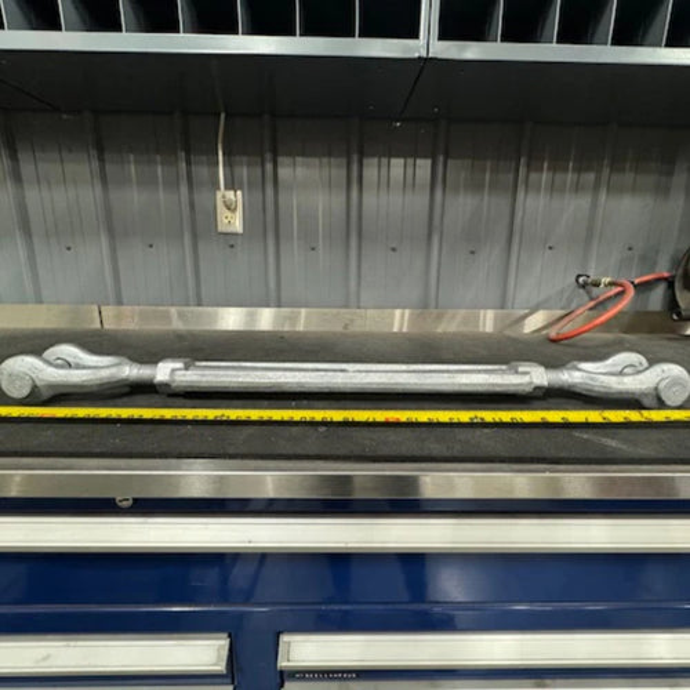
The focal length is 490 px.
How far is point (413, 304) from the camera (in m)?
1.340
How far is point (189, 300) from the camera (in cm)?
131.3
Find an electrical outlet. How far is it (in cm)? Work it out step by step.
Position in the image: (228, 211)
Edge pixels: (227, 189), (232, 233)
Size in pixels = sqrt((232 - 227)^2 + (233 - 189)^2) = 44 px
Real size: about 11.4 cm
Distance = focal length * real size / size in pixels = 490 * 11.4 / 44 = 127.0 cm
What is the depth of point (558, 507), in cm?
72.3
